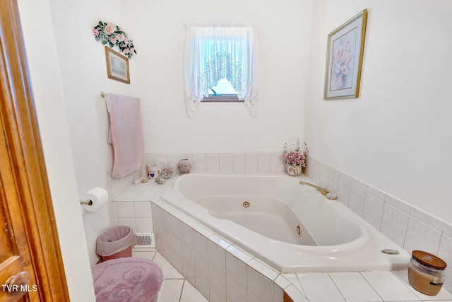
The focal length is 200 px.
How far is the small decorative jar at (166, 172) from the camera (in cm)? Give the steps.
Opposite edges: (167, 163), (167, 179)
Real size ≈ 18.2 cm
Size in pixels = 179 - 163 = 16 px
Depth = focal length · real size / size in pixels = 200 · 18.2 / 16 = 227.5 cm
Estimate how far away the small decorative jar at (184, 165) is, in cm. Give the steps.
Opposite edges: (184, 158), (184, 174)
Real size ≈ 18.0 cm
Size in pixels = 174 - 158 = 16 px
Depth = focal length · real size / size in pixels = 200 · 18.0 / 16 = 225.0 cm
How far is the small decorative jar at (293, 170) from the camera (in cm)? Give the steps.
Opposite edges: (285, 170), (302, 170)
Real size ≈ 18.7 cm
Size in pixels = 302 - 285 = 17 px
Depth = focal length · real size / size in pixels = 200 · 18.7 / 17 = 220.0 cm
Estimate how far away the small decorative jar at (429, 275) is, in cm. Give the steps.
Opposite edges: (431, 253), (421, 293)
Real size ≈ 17.1 cm
Size in pixels = √((431 - 421)² + (293 - 253)²) = 41 px
Depth = focal length · real size / size in pixels = 200 · 17.1 / 41 = 83.4 cm
